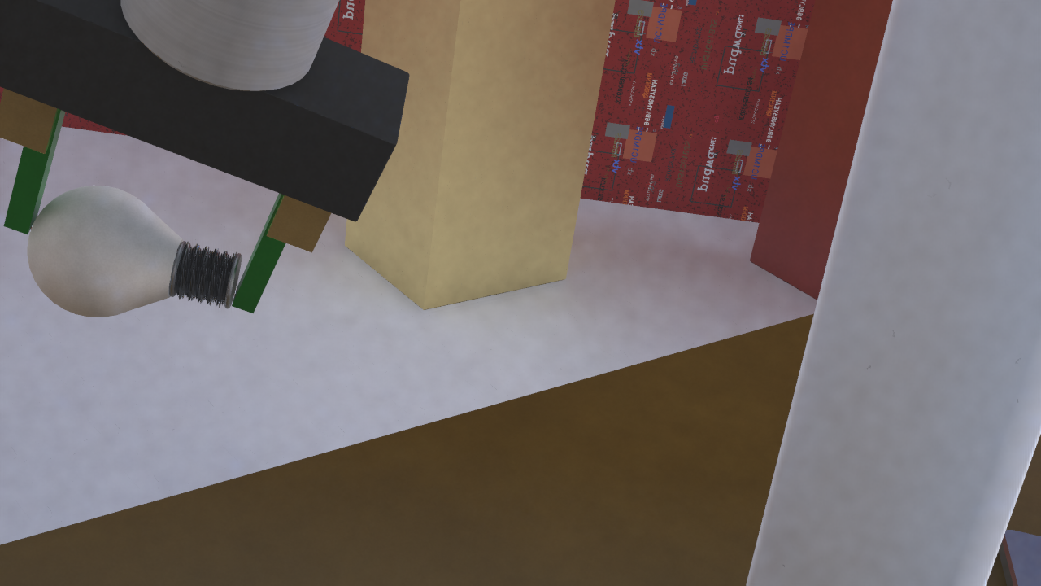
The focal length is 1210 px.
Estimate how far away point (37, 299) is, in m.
2.239
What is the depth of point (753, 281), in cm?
276.7
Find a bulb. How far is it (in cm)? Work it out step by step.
Location: (120, 256)
Endpoints: (134, 196), (134, 308)
Size in the image = 308 - 196 = 112 px
Actual size: about 4.8 cm
Depth = focal length * actual size / size in the image = 1210 * 4.8 / 112 = 51.9 cm
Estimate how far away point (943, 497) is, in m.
0.328
